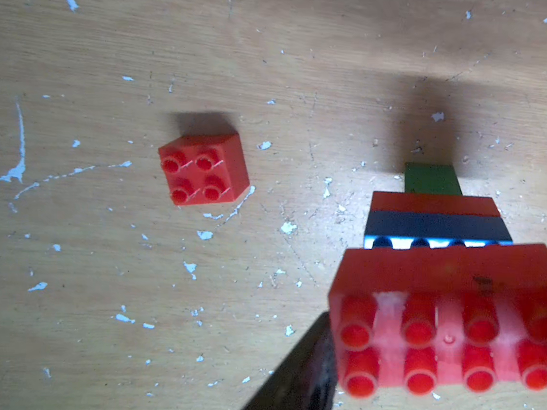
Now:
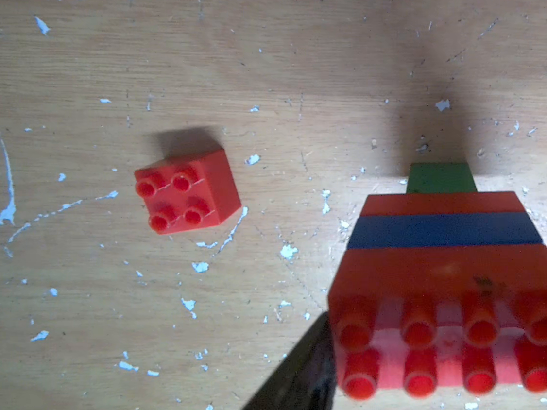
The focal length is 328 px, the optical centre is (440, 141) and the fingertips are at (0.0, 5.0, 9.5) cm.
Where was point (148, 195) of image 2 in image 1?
[172, 171]
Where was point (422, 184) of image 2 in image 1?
[417, 183]
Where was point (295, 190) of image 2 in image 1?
[300, 175]
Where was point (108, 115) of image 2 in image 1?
[129, 92]
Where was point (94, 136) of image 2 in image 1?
[113, 110]
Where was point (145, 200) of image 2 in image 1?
[167, 175]
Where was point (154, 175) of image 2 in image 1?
[177, 154]
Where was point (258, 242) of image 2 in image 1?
[261, 217]
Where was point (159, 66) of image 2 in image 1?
[184, 54]
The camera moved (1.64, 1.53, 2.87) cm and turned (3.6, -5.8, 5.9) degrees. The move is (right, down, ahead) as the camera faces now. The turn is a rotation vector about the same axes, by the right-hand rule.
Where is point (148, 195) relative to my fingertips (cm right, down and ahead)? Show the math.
Match in image 1: (172, 171)
Lens distortion: small
Without the rotation = (172, 171) rotated by (-3.6, 5.8, -5.9) degrees = (226, 213)
Shift in x = 226 − 148 = 78 px
Pixels from centre = 226 − 440 = -214 px
Depth = (focal length × move right − pixels from centre × move ahead) ÷ shift = (328 × 1.64 − (-214) × 2.87) ÷ 78 = (537.92 − (-614.18)) ÷ 78 = 1152.1 ÷ 78 = 14.8 cm
Right of the camera ≈ -13.3 cm
Down from the camera ≈ 2.3 cm
Offset = (right, down, depth) − fingertips = (-13.3, 2.3, 14.8) − (0.0, 5.0, 9.5) = (-13.3, -2.7, 5.3) cm
Is that point where the fingertips would close? no
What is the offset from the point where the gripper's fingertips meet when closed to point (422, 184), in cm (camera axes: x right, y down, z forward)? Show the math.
Match in image 1: (417, 183)
Lens distortion: small
Without the rotation = (417, 183) rotated by (-3.6, 5.8, -5.9) degrees = (456, 205)
Shift in x = 456 − 422 = 34 px
Pixels from centre = 456 − 440 = 16 px
Depth = (focal length × move right − pixels from centre × move ahead) ÷ shift = (328 × 1.64 − 16 × 2.87) ÷ 34 = (537.92 − 45.92) ÷ 34 = 492 ÷ 34 = 14.5 cm
Right of the camera = (x − centre x) × depth ÷ focal length = (422 − 440) × 14.5 ÷ 328 = -0.8 cm
Down from the camera = (y − centre y) × depth ÷ focal length = (184 − 141) × 14.5 ÷ 328 = 1.9 cm
Offset = (right, down, depth) − fingertips = (-0.8, 1.9, 14.5) − (0.0, 5.0, 9.5) = (-0.8, -3.1, 5.0) cm
Is that point where the fingertips would close? no
